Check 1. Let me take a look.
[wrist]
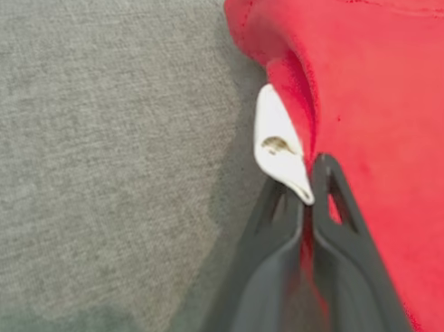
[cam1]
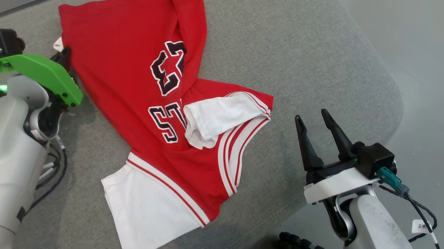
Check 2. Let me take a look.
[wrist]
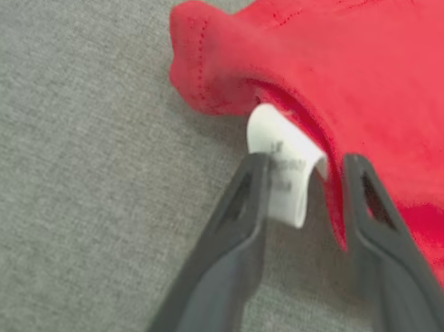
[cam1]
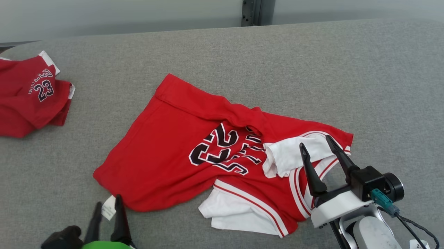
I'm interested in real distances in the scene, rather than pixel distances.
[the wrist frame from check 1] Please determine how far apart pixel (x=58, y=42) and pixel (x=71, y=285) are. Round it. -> 3 inches
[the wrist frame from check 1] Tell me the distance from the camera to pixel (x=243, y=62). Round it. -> 6 inches
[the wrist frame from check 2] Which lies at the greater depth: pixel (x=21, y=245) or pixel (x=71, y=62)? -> pixel (x=71, y=62)
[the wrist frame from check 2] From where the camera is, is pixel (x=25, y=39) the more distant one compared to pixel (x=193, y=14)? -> yes
